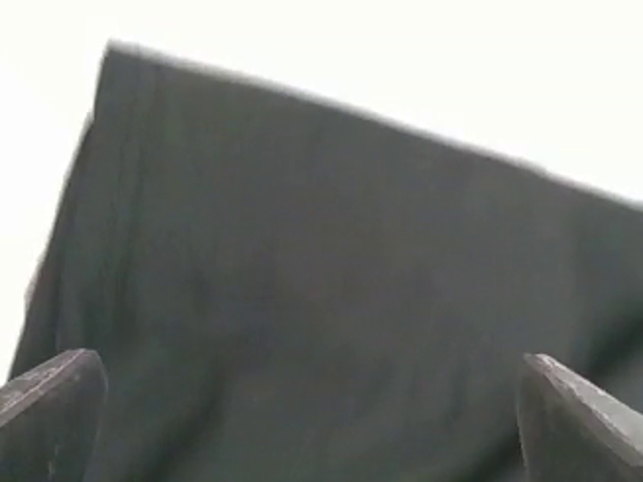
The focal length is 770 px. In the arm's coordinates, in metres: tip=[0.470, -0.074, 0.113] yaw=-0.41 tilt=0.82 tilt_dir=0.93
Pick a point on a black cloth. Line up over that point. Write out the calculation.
Black cloth: pixel (313, 288)
Spot straight below the gripper: (246, 306)
Offset right in the picture ≈ 0.021 m
Offset up in the picture ≈ 0.006 m
Picture right, in the arm's axes = (cos(yaw), sin(yaw)) = (cos(-0.41), sin(-0.41)) = (0.917, -0.399)
Picture up, in the arm's axes = (-sin(yaw), cos(yaw)) = (0.399, 0.917)
Move = offset right × picture right + offset up × picture up = 0.021 × (0.917, -0.399) + 0.006 × (0.399, 0.917) = (0.022, -0.003) m
Goal = tip + move = (0.470, -0.074) + (0.022, -0.003) = (0.492, -0.077) m
Length of the move = √(0.022² + (-0.003)²) = 0.022 m
Lined up before the move (within 0.02 m)? 0.022 ≥ 0.02, so no
